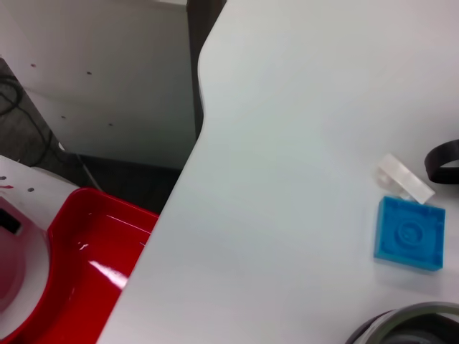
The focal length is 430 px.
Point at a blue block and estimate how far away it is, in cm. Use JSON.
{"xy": [410, 234], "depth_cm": 23.1}
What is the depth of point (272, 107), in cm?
27.0
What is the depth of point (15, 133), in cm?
116.4
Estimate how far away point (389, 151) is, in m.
0.259
